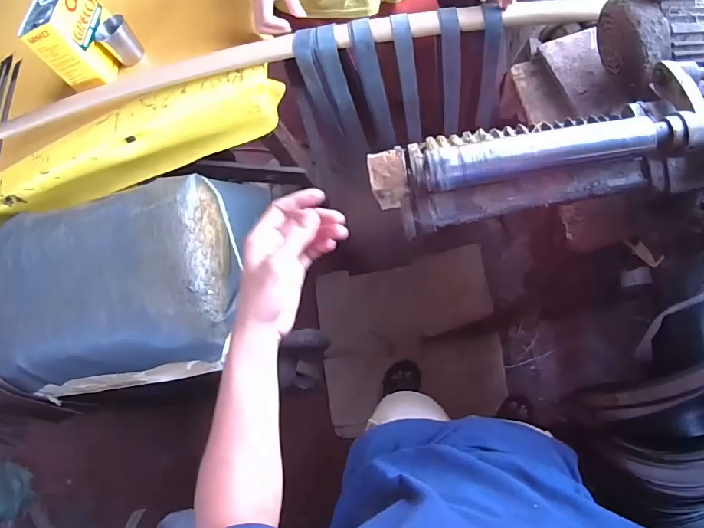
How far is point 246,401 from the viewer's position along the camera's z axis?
0.403m

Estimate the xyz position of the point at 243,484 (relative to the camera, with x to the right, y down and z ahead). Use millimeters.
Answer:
(-98, 203, 389)

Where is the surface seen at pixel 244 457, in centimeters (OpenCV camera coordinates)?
(-9.7, 17.7, 39.7)

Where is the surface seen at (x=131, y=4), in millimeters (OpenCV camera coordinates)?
(-618, -691, 1048)

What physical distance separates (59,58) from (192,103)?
1.082ft

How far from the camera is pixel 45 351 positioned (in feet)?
2.616

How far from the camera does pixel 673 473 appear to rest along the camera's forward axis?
0.527 metres

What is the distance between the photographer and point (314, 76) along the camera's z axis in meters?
0.831

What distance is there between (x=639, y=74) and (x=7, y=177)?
1322 mm

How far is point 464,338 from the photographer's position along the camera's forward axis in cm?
147.6

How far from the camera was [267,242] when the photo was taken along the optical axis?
418 millimetres

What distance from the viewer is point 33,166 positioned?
891 millimetres

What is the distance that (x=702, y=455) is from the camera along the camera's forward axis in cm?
49.7

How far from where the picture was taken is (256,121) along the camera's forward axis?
88.2cm

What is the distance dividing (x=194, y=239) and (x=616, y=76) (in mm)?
746
